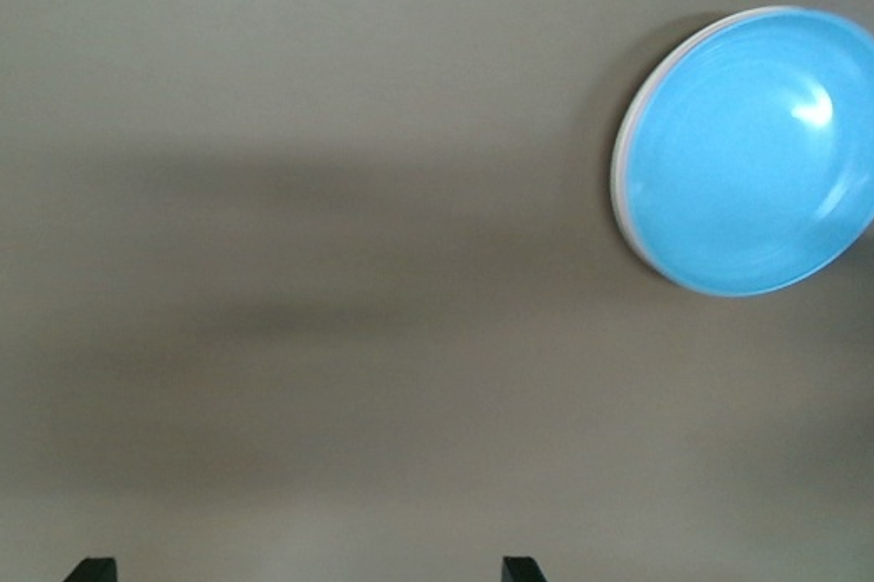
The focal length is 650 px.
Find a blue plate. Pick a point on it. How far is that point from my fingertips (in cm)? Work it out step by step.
Where the fingertips would meet: pixel (311, 571), depth: about 16.4 cm
Blue plate: pixel (747, 163), depth: about 48.4 cm
Forward = object depth - fingertip depth = 48.4 - 16.4 = 32.0 cm
Right of the fingertips: about 30.7 cm
Down from the fingertips: about -18.4 cm
Total distance = sqrt(forward^2 + right^2 + down^2) = sqrt(32.0^2 + 30.7^2 + (-18.4)^2) = 48.0 cm
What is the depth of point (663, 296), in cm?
53.3
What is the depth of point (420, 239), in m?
0.49
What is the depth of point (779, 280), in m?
0.51
